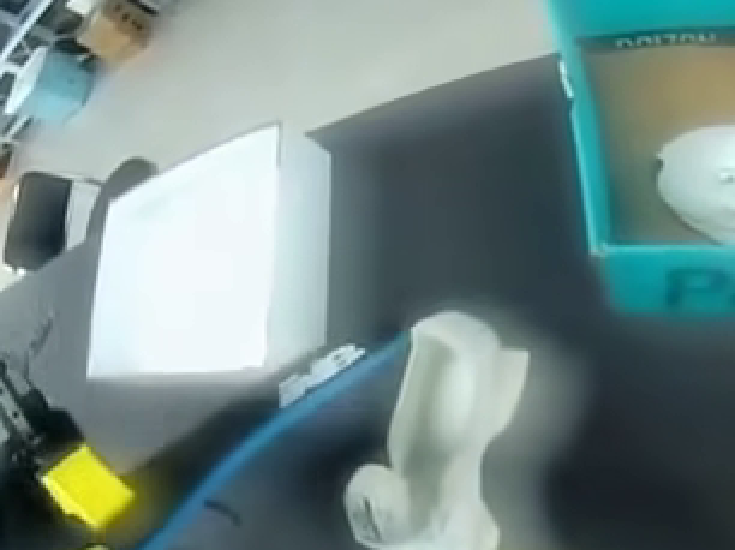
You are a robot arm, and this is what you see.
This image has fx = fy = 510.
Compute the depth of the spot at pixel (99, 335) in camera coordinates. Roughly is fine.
roughly 0.68 meters
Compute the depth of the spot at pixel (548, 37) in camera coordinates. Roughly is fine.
roughly 1.39 meters
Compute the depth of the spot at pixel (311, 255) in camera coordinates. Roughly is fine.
roughly 0.57 meters
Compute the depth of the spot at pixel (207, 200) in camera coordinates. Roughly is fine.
roughly 0.60 meters
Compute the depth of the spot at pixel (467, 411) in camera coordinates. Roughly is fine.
roughly 0.39 meters
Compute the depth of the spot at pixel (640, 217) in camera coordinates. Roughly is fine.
roughly 0.42 meters
